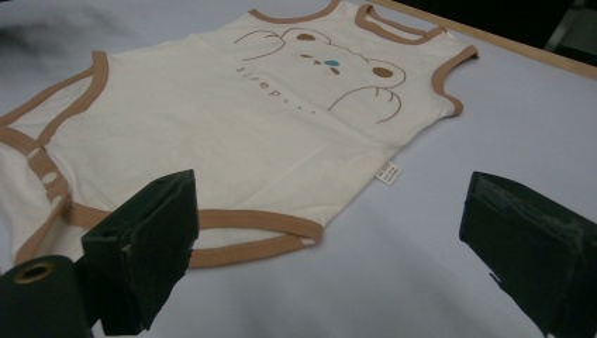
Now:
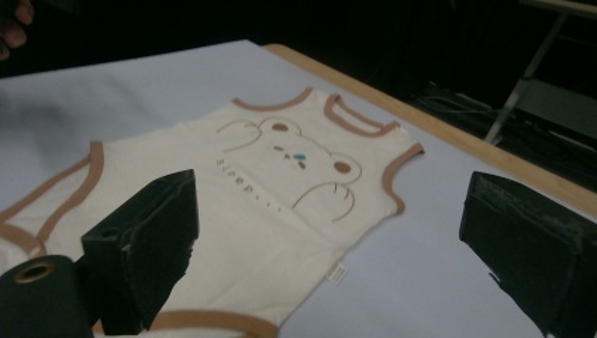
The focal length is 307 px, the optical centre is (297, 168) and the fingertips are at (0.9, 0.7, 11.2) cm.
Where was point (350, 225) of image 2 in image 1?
[399, 125]
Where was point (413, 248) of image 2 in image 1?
[478, 148]
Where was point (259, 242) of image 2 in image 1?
[293, 143]
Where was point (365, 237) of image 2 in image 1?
[419, 137]
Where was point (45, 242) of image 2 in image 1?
[46, 145]
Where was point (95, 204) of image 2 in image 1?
[100, 111]
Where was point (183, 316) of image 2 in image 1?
[208, 216]
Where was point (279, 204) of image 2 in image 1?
[312, 107]
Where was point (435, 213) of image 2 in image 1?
[500, 114]
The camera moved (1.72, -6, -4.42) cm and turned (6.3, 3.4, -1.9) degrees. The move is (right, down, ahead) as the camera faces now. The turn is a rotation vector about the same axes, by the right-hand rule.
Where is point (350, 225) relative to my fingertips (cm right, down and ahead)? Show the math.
Match in image 1: (399, 125)
Lens distortion: small
With the camera's turn undone = (399, 125) rotated by (-6.3, -3.4, 1.9) degrees = (379, 162)
Disparity in y = 162 − 225 = -63 px
Pixels from centre = 162 − 168 = -6 px
Depth = (focal length × move down − pixels from centre × move ahead) ÷ disparity = (307 × (-6) − (-6) × (-4.42)) ÷ (-63) = (-1842 − 26.52) ÷ (-63) = -1868.52 ÷ (-63) = 29.7 cm
Right of the camera = (x − centre x) × depth ÷ focal length = (350 − 297) × 29.7 ÷ 307 = 5.1 cm
Down from the camera = (y − centre y) × depth ÷ focal length = (225 − 168) × 29.7 ÷ 307 = 5.5 cm
Offset = (right, down, depth) − fingertips = (5.1, 5.5, 29.7) − (0.9, 0.7, 11.2) = (4.2, 4.8, 18.5) cm
Between the fingers? no
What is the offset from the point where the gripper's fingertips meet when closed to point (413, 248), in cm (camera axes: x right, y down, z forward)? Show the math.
Match in image 1: (478, 148)
Lens distortion: small
With the camera's turn undone = (478, 148) rotated by (-6.3, -3.4, 1.9) degrees = (454, 187)
Disparity in y = 187 − 248 = -61 px
Pixels from centre = 187 − 168 = 19 px
Depth = (focal length × move down − pixels from centre × move ahead) ÷ disparity = (307 × (-6) − 19 × (-4.42)) ÷ (-61) = (-1842 − (-83.98)) ÷ (-61) = -1758.02 ÷ (-61) = 28.8 cm
Right of the camera = (x − centre x) × depth ÷ focal length = (413 − 297) × 28.8 ÷ 307 = 10.9 cm
Down from the camera = (y − centre y) × depth ÷ focal length = (248 − 168) × 28.8 ÷ 307 = 7.5 cm
Offset = (right, down, depth) − fingertips = (10.9, 7.5, 28.8) − (0.9, 0.7, 11.2) = (10.0, 6.8, 17.6) cm
Between the fingers? no
